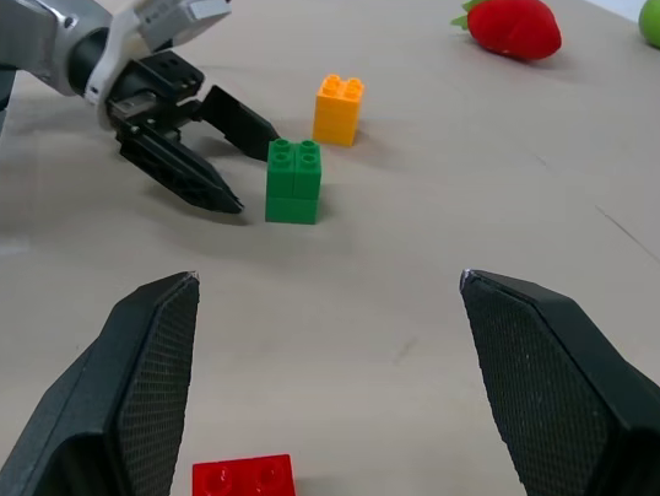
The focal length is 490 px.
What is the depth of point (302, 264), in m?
0.276
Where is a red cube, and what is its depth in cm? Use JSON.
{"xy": [237, 492], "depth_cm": 14.7}
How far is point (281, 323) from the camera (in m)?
0.244
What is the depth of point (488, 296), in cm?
9.1
